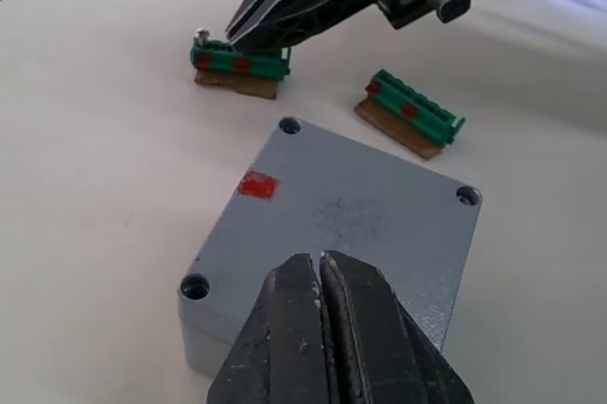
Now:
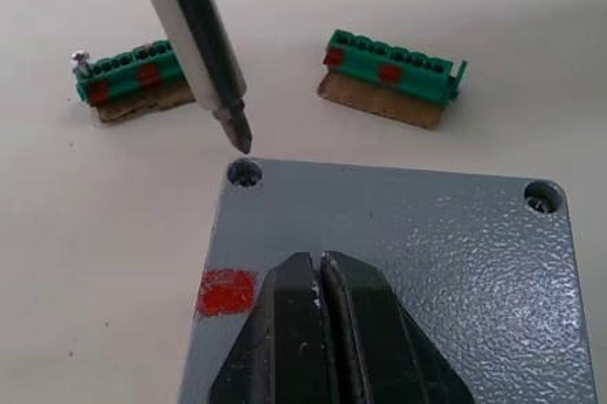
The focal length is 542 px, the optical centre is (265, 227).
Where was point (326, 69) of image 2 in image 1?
[366, 94]
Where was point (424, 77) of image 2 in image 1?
[432, 120]
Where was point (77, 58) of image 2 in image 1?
[200, 32]
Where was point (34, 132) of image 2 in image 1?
[147, 76]
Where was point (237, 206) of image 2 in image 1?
[280, 144]
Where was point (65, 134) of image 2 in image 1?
[167, 84]
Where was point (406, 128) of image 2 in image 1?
[409, 152]
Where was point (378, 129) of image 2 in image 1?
[389, 147]
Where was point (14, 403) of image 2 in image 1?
[89, 241]
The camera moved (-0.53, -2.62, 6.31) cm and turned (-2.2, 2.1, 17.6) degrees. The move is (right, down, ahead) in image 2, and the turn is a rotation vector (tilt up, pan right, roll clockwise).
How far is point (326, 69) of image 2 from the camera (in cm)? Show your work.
Match in image 1: (366, 94)
Lens distortion: small
Corrected for the turn = (366, 94) rotated by (2.2, -2.1, -17.6) degrees = (299, 51)
Disparity in x = 299 − 326 = -27 px
Pixels from centre = 299 − 265 = 34 px
Depth = (focal length × move right − pixels from centre × move ahead) ÷ disparity = (542 × (-0.53) − 34 × 6.31) ÷ (-27) = (-287.26 − 214.54) ÷ (-27) = -501.8 ÷ (-27) = 18.6 cm
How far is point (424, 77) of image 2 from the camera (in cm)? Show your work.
Match in image 1: (432, 120)
Lens distortion: small
Corrected for the turn = (432, 120) rotated by (2.2, -2.1, -17.6) degrees = (369, 57)
Disparity in x = 369 − 424 = -55 px
Pixels from centre = 369 − 265 = 104 px
Depth = (focal length × move right − pixels from centre × move ahead) ÷ disparity = (542 × (-0.53) − 104 × 6.31) ÷ (-55) = (-287.26 − 656.24) ÷ (-55) = -943.5 ÷ (-55) = 17.2 cm
